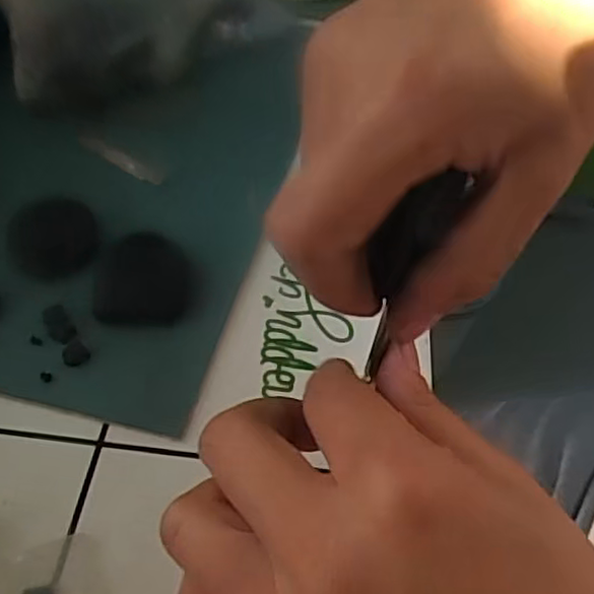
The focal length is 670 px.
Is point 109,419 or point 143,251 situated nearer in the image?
point 109,419

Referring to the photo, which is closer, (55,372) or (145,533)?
(145,533)

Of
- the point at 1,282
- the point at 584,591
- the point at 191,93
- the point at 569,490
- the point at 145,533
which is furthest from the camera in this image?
the point at 569,490

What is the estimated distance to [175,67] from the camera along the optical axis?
32.4cm

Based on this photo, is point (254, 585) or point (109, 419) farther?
point (109, 419)

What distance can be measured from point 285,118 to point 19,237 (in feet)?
0.447

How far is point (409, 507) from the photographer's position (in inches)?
5.07

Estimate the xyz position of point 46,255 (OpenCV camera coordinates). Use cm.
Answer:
(-9.4, -1.6, 25.0)

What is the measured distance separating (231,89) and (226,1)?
0.071 metres

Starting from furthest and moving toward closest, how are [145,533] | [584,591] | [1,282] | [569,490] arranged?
[569,490]
[1,282]
[145,533]
[584,591]

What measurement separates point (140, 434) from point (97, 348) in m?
0.035

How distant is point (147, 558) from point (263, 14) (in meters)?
0.294

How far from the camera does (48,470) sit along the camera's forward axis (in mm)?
200

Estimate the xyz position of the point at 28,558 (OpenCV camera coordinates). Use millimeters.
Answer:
(-72, 70, 179)

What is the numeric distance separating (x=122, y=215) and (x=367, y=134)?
15.4cm

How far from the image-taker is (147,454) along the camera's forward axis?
20.6cm

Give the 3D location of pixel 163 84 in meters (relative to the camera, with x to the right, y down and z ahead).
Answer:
(-0.063, -0.101, 0.319)

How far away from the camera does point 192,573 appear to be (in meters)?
0.151

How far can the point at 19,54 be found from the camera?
30.3 cm

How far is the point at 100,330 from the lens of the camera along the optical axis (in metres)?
0.231

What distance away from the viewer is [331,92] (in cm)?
14.8

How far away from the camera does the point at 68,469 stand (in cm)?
20.1
